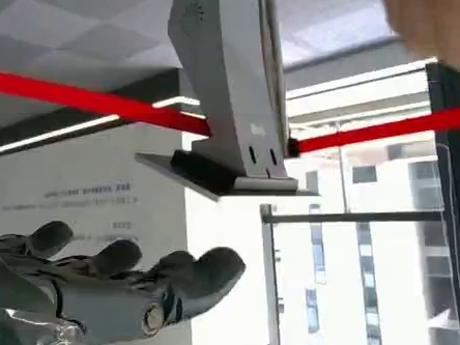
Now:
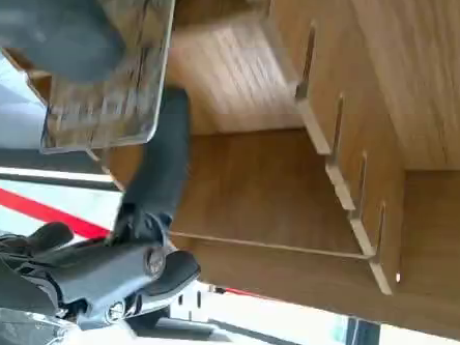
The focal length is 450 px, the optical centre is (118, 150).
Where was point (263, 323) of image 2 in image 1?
[347, 206]
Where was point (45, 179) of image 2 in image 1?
[89, 131]
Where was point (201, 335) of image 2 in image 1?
[284, 193]
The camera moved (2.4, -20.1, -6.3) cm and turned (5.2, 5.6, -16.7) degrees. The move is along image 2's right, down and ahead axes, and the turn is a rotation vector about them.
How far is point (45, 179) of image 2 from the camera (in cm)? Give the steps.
In image 1: (89, 131)
Lens distortion: small
Without the rotation = (89, 131) rotated by (-5.2, -5.6, 16.7) degrees = (46, 157)
Disparity in y = 157 - 179 = -22 px
Pixels from centre = 157 - 150 = 7 px
Depth = (focal length * move down - pixels from centre * move ahead) / disparity = (450 * (-20.1) - 7 * (-6.3)) / (-22) = (-9045 - (-44.1)) / (-22) = -9000.9 / (-22) = 409.1 cm
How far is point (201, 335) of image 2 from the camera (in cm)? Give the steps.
In image 1: (284, 193)
Lens distortion: small
Without the rotation = (284, 193) rotated by (-5.2, -5.6, 16.7) degrees = (214, 272)
Disparity in y = 272 - 335 = -63 px
Pixels from centre = 272 - 150 = 122 px
Depth = (focal length * move down - pixels from centre * move ahead) / disparity = (450 * (-20.1) - 122 * (-6.3)) / (-63) = (-9045 - (-768.6)) / (-63) = -8276.4 / (-63) = 131.4 cm
